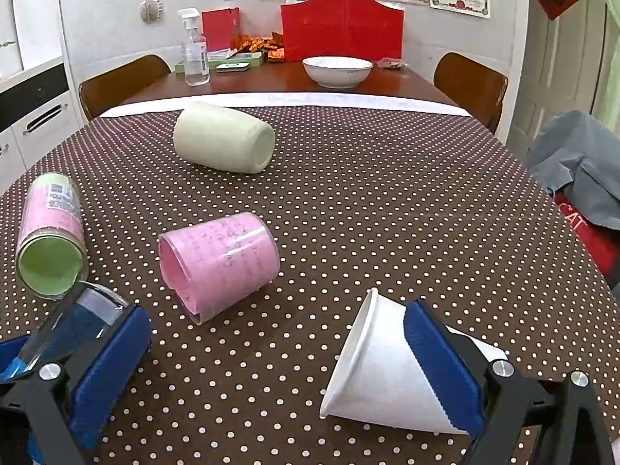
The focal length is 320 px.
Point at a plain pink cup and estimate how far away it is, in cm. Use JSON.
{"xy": [213, 262], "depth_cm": 19.2}
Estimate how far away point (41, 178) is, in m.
0.273
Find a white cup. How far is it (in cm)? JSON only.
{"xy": [228, 139], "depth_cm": 33.9}
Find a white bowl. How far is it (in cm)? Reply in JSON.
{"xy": [333, 72], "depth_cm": 64.5}
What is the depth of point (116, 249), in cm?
28.0
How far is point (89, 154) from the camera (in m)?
0.468
